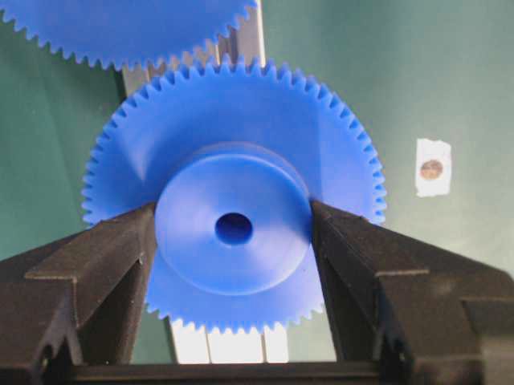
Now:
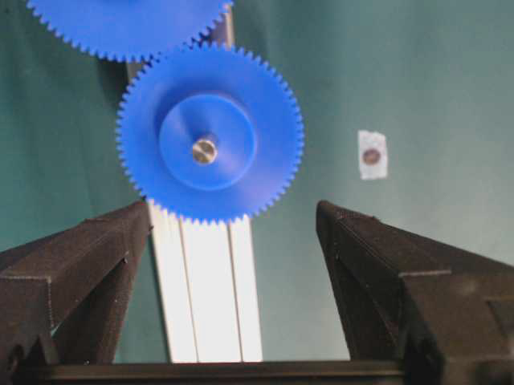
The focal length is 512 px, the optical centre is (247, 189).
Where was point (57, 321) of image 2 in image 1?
on the gripper
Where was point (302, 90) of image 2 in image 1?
[347, 91]
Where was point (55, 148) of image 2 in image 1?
[38, 169]
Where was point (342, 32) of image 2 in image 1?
[401, 16]
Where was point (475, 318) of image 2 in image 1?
on the gripper
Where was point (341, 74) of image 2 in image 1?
[398, 71]
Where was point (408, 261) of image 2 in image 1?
on the gripper
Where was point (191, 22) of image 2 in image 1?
[210, 21]
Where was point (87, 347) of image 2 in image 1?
on the gripper
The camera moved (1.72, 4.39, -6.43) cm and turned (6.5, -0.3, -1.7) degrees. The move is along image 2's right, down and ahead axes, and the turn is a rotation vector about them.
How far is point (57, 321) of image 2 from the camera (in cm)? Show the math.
Same point in image 1: it moves with the camera, so can't triangulate
Depth by eye: about 10.7 cm
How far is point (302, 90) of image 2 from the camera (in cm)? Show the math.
Same point in image 1: (347, 91)
Lens distortion: small
Without the rotation = (347, 91) rotated by (-6.5, 0.3, 1.7) degrees = (350, 153)
Parallax in y = 153 - 90 = 63 px
Pixels from centre = 153 - 189 = -36 px
Depth = (focal length * move down - pixels from centre * move ahead) / parallax = (512 * 4.39 - (-36) * (-6.43)) / 63 = (2247.68 - 231.48) / 63 = 2016.2 / 63 = 32.0 cm
